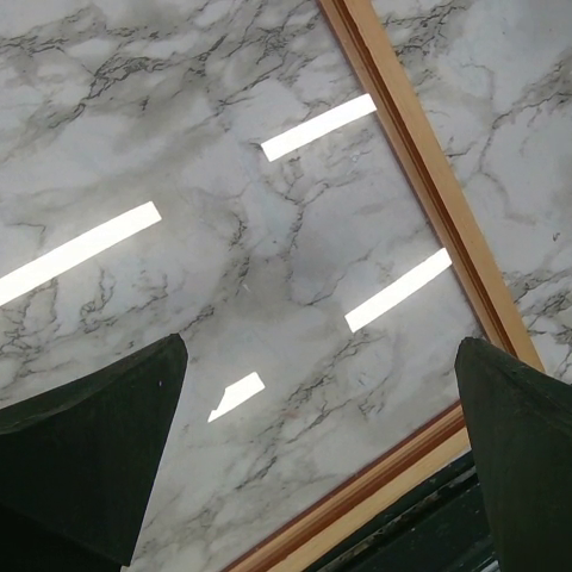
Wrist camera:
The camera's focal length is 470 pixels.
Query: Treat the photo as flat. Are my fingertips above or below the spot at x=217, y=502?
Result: above
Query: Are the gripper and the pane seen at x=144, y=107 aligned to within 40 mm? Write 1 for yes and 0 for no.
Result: 0
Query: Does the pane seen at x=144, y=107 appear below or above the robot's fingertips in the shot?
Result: above
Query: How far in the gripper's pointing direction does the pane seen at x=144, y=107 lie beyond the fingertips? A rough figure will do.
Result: 15 cm
